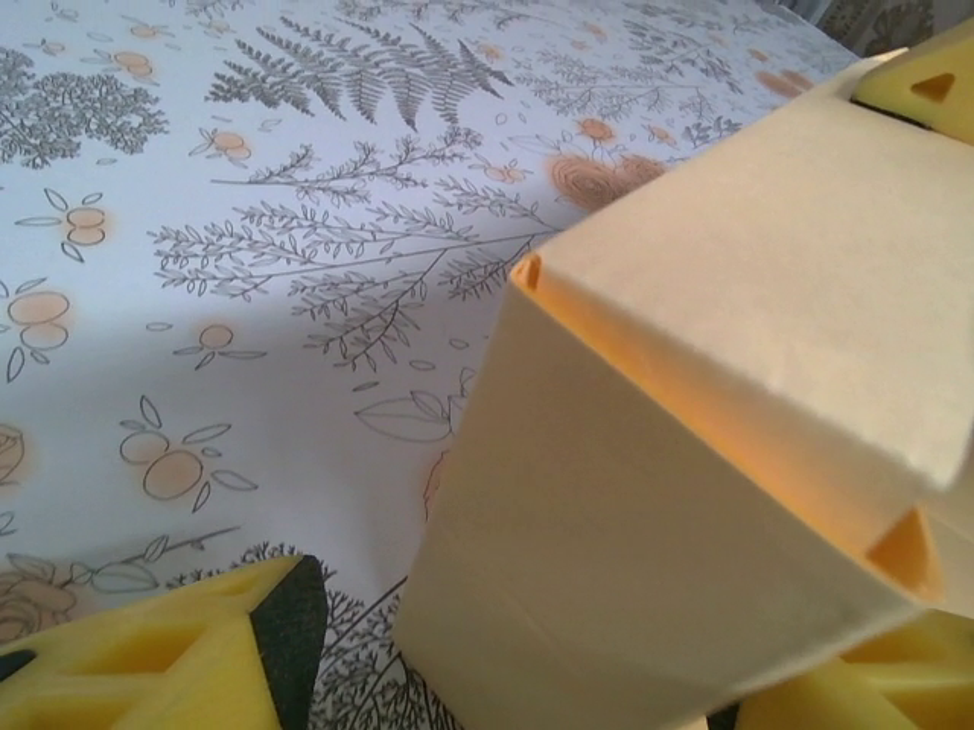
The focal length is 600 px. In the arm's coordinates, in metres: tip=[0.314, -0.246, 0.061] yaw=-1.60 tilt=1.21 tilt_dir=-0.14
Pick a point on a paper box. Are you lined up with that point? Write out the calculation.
Paper box: pixel (687, 458)
Going straight down, the gripper lands at: (503, 582)
Gap right in the picture: about 0.002 m
Gap up in the picture: about -0.009 m (measured in the arm's xy plane; from this camera angle, the point appears above the landing spot)
Picture right, in the arm's axes = (cos(yaw), sin(yaw)) = (cos(-1.60), sin(-1.60)) = (-0.029, -1.000)
Picture up, in the arm's axes = (-sin(yaw), cos(yaw)) = (1.000, -0.029)
Move = gap right * picture right + gap up * picture up = 0.002 * (-0.029, -1.000) + (-0.009) * (1.000, -0.029) = (-0.009, -0.002) m
Target = tip + move = (0.314, -0.246) + (-0.009, -0.002) = (0.305, -0.248) m
Length of the move = sqrt((-0.009)^2 + (-0.002)^2) = 0.009 m
Lined up (within 0.02 m)? 0.009 < 0.02, so yes
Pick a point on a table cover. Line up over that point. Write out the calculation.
Table cover: pixel (229, 198)
Going straight down, the gripper lands at: (503, 582)
Gap right in the picture: about -0.082 m
Gap up in the picture: about 0.137 m
Picture right, in the arm's axes = (cos(yaw), sin(yaw)) = (cos(-1.60), sin(-1.60)) = (-0.029, -1.000)
Picture up, in the arm's axes = (-sin(yaw), cos(yaw)) = (1.000, -0.029)
Move = gap right * picture right + gap up * picture up = -0.082 * (-0.029, -1.000) + 0.137 * (1.000, -0.029) = (0.139, 0.078) m
Target = tip + move = (0.314, -0.246) + (0.139, 0.078) = (0.453, -0.168) m
Length of the move = sqrt(0.139^2 + 0.078^2) = 0.159 m
Lined up to begin with (within 0.02 m)? 0.159 >= 0.02, so no
